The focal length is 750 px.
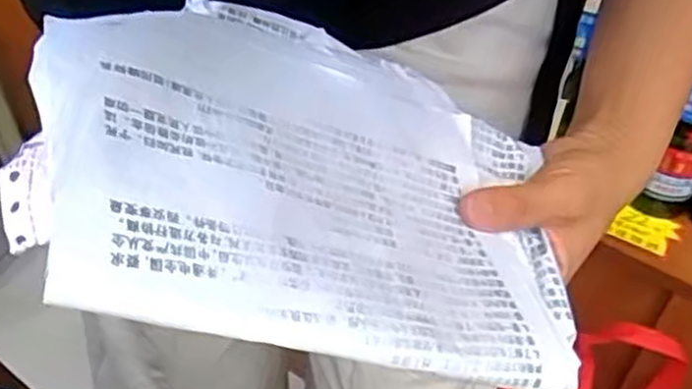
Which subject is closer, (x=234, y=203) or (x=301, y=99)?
(x=234, y=203)

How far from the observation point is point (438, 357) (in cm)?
27.3

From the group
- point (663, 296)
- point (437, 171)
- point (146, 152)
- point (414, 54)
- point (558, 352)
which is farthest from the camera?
point (663, 296)

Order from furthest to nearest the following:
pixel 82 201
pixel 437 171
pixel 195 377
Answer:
pixel 195 377 > pixel 437 171 > pixel 82 201

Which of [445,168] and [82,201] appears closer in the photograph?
[82,201]

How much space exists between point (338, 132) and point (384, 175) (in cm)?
2.7

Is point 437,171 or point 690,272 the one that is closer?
point 437,171

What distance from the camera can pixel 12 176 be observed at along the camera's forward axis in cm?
24.3

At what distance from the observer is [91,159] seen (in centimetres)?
22.9

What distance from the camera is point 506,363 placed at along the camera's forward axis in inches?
11.53

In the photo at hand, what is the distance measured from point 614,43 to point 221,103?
242 mm

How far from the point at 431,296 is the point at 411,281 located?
1.0cm

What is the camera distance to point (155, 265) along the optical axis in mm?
223

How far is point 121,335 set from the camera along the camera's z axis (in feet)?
2.194

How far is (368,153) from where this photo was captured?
32.9 cm

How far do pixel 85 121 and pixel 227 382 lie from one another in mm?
506

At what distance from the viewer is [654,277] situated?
0.763 m

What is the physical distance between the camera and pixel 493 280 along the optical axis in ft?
1.069

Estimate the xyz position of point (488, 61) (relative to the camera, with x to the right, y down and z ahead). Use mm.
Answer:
(88, -82, 482)

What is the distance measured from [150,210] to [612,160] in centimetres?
25.7

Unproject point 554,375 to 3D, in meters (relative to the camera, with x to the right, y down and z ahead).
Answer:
(0.085, 0.074, 0.305)

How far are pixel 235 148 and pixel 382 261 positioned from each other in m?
0.071

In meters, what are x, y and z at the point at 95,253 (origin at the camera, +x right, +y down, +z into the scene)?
(-0.073, 0.017, 0.213)
